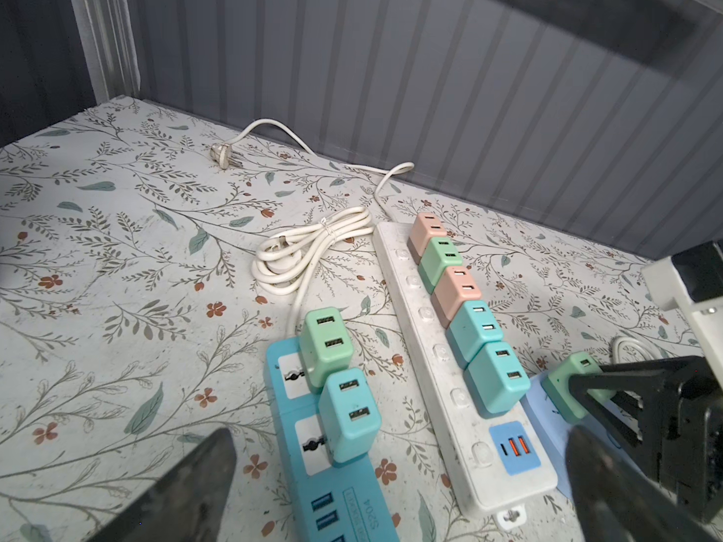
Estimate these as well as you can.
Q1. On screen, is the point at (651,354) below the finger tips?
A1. No.

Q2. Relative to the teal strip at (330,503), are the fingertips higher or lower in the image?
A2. Higher.

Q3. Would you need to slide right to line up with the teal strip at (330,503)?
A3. No.

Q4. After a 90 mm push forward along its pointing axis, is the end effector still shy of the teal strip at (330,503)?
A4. No.

